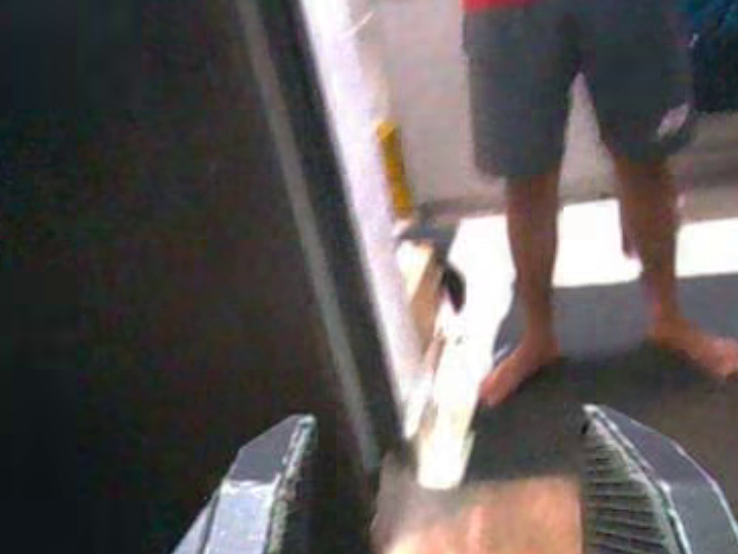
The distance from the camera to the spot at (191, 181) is 39.3cm.
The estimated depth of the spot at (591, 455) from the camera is 10.2cm.
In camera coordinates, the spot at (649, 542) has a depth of 8.3cm.
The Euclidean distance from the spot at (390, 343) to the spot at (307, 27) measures 51.2cm.
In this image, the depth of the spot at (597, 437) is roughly 10.0cm.
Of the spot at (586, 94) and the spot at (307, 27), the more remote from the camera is the spot at (586, 94).
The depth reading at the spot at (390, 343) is 135.8cm.
